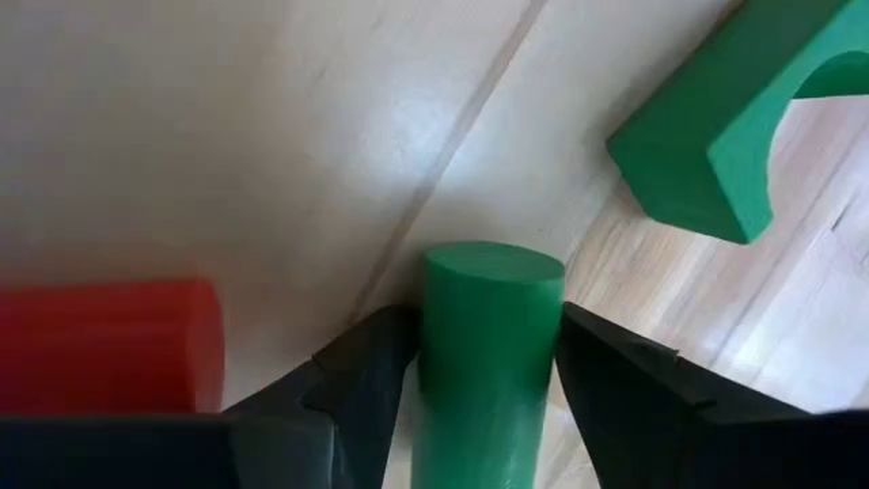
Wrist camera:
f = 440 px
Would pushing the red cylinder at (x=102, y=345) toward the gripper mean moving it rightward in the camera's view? yes
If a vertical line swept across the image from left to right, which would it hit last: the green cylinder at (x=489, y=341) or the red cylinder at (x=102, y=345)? the green cylinder
